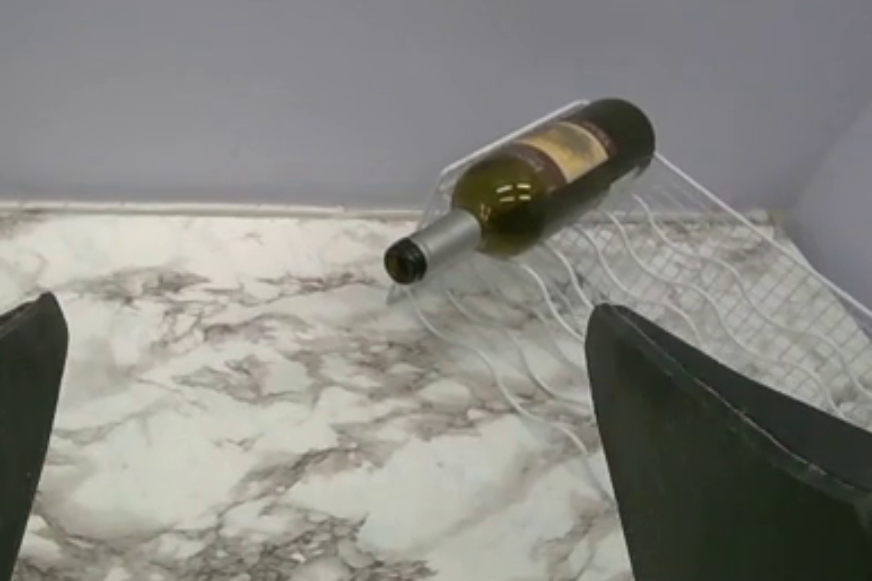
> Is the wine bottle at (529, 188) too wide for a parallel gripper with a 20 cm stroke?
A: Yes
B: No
B
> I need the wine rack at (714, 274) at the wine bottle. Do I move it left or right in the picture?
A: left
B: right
A
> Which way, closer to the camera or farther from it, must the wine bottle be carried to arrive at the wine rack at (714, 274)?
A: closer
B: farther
B
